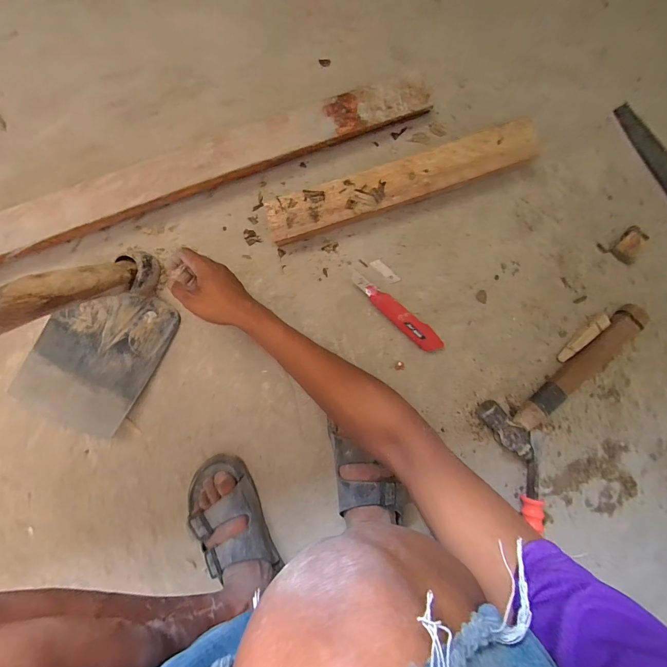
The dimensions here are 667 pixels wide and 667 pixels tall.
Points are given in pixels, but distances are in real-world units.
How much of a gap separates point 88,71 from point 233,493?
2.168ft

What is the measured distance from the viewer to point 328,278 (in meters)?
0.509

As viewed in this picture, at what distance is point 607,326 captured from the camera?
1.646ft

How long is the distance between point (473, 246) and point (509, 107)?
0.199 metres

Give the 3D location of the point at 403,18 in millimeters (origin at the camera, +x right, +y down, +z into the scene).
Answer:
(101, -454, 467)

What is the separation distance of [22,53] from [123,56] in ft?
0.460

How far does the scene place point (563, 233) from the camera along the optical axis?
0.502 meters

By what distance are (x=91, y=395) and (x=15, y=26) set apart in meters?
0.542

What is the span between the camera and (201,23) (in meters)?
0.471

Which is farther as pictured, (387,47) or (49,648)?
(387,47)

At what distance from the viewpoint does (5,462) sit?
51.2 cm

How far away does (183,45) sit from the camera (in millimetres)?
479

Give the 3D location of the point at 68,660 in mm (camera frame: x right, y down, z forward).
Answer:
(-180, 221, 220)

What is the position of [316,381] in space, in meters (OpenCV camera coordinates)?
(-0.020, 0.056, 0.379)

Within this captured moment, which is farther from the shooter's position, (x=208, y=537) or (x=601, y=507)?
(x=601, y=507)

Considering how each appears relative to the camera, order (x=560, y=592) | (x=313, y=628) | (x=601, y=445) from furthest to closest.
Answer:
1. (x=601, y=445)
2. (x=560, y=592)
3. (x=313, y=628)

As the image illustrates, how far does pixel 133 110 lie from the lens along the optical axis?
0.489 metres

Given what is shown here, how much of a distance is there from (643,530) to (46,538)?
1001 millimetres

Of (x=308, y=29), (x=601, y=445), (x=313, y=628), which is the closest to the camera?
(x=313, y=628)

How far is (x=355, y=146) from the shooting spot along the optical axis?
1.610 ft

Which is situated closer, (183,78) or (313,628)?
(313,628)

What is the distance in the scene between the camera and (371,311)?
1.687 feet

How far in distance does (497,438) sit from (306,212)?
0.465 meters
